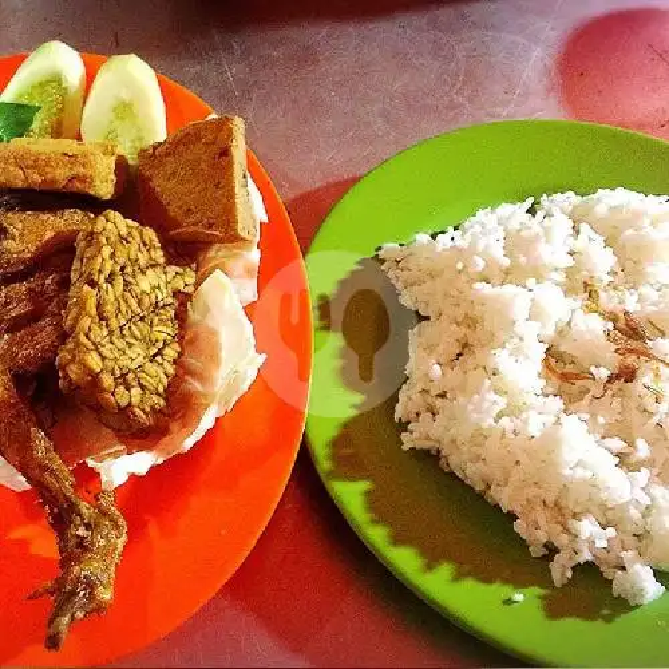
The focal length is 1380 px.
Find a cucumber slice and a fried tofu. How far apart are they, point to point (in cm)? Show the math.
Cucumber slice: pixel (125, 106), depth: about 54.1 cm
Fried tofu: pixel (200, 185), depth: about 49.7 cm
Difference across the image: about 4.9 cm
Depth difference = 54.1 - 49.7 = 4.4 cm
Straight-line distance = sqrt(difference across the image^2 + depth difference^2) = sqrt(4.9^2 + 4.4^2) = 6.6 cm
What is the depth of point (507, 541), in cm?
49.3
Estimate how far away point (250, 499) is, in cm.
48.1
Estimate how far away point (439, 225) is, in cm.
56.1
